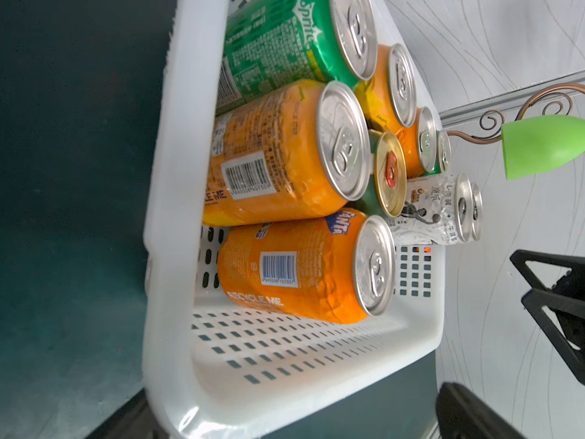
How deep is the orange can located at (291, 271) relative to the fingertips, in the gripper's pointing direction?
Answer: 70 mm
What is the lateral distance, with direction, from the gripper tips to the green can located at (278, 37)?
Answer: left 14 mm
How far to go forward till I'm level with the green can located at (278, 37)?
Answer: 107 mm
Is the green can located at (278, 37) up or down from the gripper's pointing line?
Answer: up
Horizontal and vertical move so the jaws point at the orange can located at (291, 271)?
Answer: left 8 mm, up 3 mm
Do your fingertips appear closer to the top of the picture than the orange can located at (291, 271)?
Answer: no
